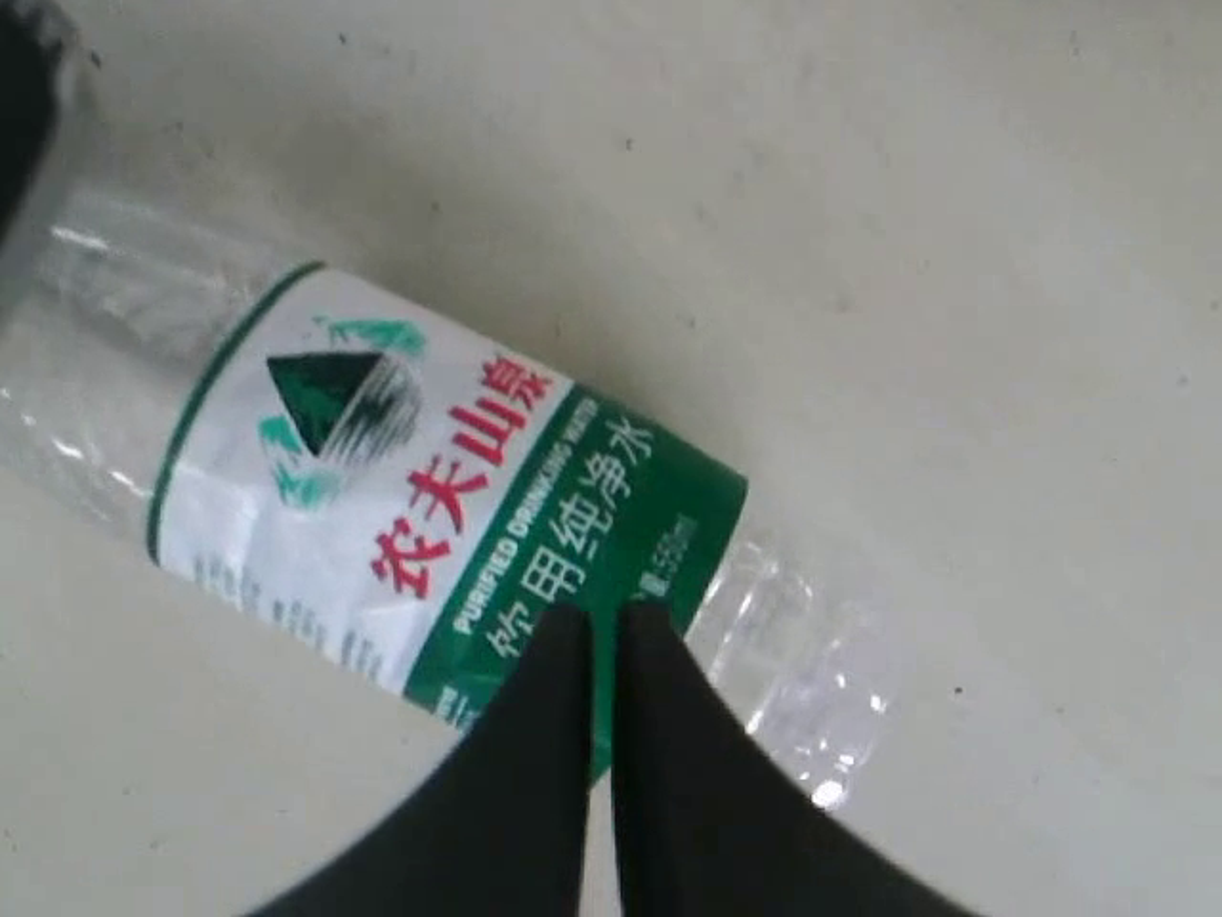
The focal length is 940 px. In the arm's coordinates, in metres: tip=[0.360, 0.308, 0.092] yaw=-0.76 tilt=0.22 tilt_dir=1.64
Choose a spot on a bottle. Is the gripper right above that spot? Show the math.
Bottle: at (791, 682)
Where the gripper would land: (642, 551)
Error right in the image ~ 0.030 m
Error up in the image ~ -0.043 m
Image right, in the arm's axes = (cos(yaw), sin(yaw)) = (cos(-0.76), sin(-0.76)) = (0.725, -0.689)
Image up, in the arm's axes = (-sin(yaw), cos(yaw)) = (0.689, 0.725)
Move = error right * image right + error up * image up = 0.030 * (0.725, -0.689) + (-0.043) * (0.689, 0.725) = (-0.008, -0.052) m
Target = tip + move = (0.360, 0.308) + (-0.008, -0.052) = (0.352, 0.256) m
Length of the move = sqrt((-0.008)**2 + (-0.052)**2) = 0.053 m
Lined up (within 0.02 m)? 0.053 >= 0.02, so no
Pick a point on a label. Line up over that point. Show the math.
Label: at (384, 482)
Where the gripper would land: (642, 551)
Error right in the image ~ -0.046 m
Error up in the image ~ 0.010 m
Image right, in the arm's axes = (cos(yaw), sin(yaw)) = (cos(-0.76), sin(-0.76)) = (0.725, -0.689)
Image up, in the arm's axes = (-sin(yaw), cos(yaw)) = (0.689, 0.725)
Move = error right * image right + error up * image up = -0.046 * (0.725, -0.689) + 0.010 * (0.689, 0.725) = (-0.026, 0.039) m
Target = tip + move = (0.360, 0.308) + (-0.026, 0.039) = (0.334, 0.347) m
Length of the move = sqrt((-0.026)**2 + 0.039**2) = 0.047 m
Already lined up (within 0.02 m)? 0.047 >= 0.02, so no
